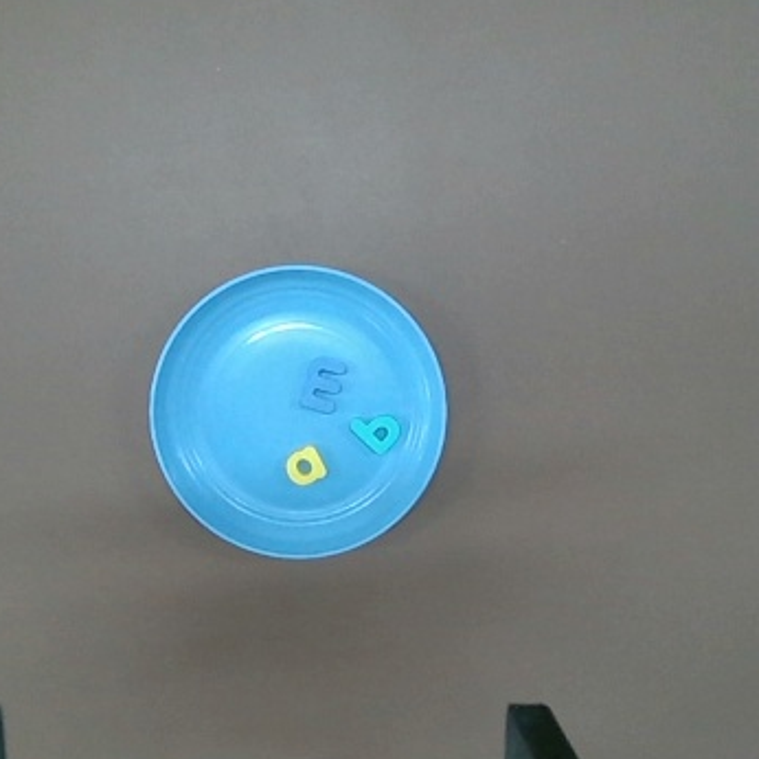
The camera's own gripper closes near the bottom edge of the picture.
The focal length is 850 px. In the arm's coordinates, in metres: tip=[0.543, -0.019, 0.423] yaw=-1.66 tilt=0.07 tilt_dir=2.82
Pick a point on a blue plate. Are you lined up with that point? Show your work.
Blue plate: pixel (297, 398)
Where the gripper would land: (306, 399)
Offset right in the picture ≈ -0.006 m
Offset up in the picture ≈ 0.001 m
Picture right, in the arm's axes = (cos(yaw), sin(yaw)) = (cos(-1.66), sin(-1.66)) = (-0.089, -0.996)
Picture up, in the arm's axes = (-sin(yaw), cos(yaw)) = (0.996, -0.089)
Move = offset right * picture right + offset up * picture up = -0.006 * (-0.089, -0.996) + 0.001 * (0.996, -0.089) = (0.002, 0.006) m
New position = tip + move = (0.543, -0.019) + (0.002, 0.006) = (0.545, -0.013) m
Distance to move = sqrt(0.002^2 + 0.006^2) = 0.006 m
Lined up (within 0.02 m)? 0.006 < 0.02, so yes
